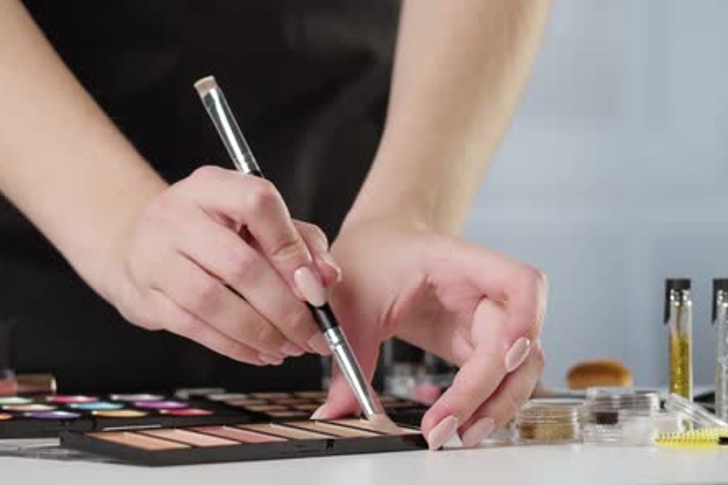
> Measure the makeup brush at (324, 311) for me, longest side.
17.1 centimeters
